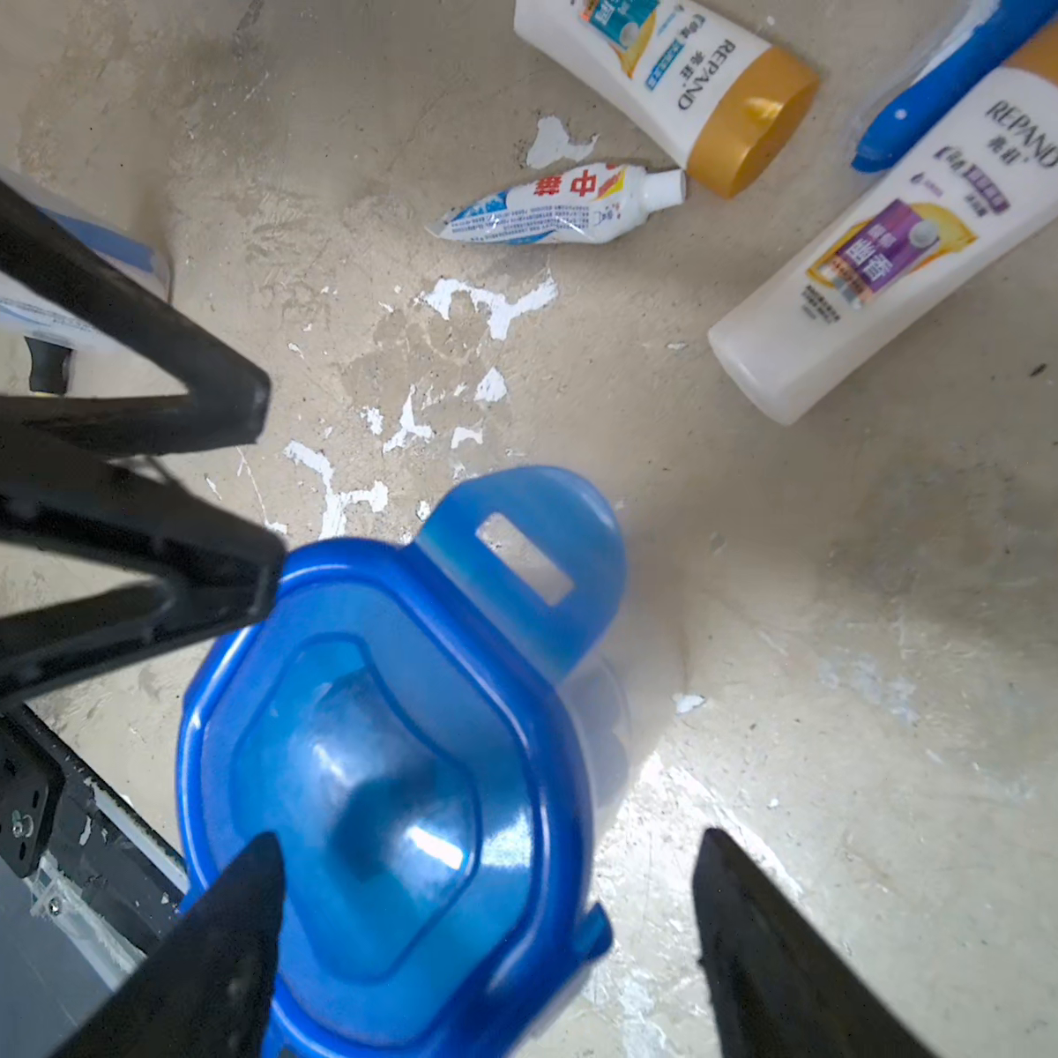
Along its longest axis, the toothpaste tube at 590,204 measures 81 millimetres.
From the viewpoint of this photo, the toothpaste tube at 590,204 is 232 millimetres away.
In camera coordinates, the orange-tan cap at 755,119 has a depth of 195 millimetres.
